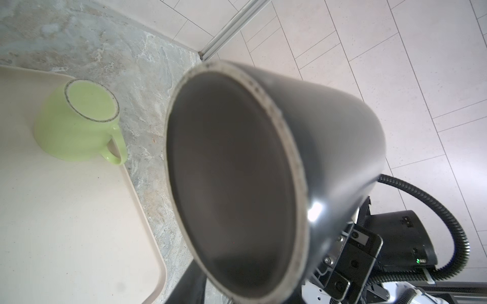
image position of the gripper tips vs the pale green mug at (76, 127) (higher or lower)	lower
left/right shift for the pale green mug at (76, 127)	192 millimetres to the left
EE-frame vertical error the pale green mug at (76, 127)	30 millimetres up
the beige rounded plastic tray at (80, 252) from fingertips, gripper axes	216 millimetres to the left, 126 millimetres down and 102 millimetres forward
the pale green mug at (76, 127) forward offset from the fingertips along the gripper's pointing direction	146 millimetres
